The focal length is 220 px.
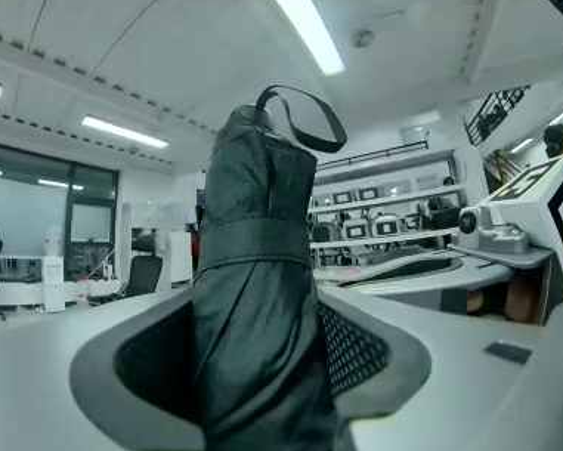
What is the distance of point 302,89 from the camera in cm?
246.9

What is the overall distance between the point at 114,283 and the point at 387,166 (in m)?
4.75

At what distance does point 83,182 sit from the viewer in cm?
317.7

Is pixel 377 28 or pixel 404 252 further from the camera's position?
pixel 404 252

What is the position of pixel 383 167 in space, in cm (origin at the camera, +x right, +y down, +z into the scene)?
(129.7, -68.1, 266.4)

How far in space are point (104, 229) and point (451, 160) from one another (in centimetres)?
579.4

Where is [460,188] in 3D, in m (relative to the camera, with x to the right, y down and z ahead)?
(1.896, -0.300, 2.062)

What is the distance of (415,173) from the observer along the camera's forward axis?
642.1 cm

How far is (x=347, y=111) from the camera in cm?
311.4

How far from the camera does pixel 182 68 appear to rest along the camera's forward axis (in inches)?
71.22

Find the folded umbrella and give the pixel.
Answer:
(254, 269)

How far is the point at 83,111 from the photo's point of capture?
6.962ft

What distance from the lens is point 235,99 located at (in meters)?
2.54

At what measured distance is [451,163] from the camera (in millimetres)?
2490

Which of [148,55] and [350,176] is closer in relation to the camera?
[148,55]

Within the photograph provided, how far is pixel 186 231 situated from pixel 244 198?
5190mm

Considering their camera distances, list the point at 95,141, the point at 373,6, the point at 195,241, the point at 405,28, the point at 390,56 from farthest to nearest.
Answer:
the point at 195,241
the point at 95,141
the point at 390,56
the point at 405,28
the point at 373,6

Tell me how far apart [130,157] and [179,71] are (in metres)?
2.89
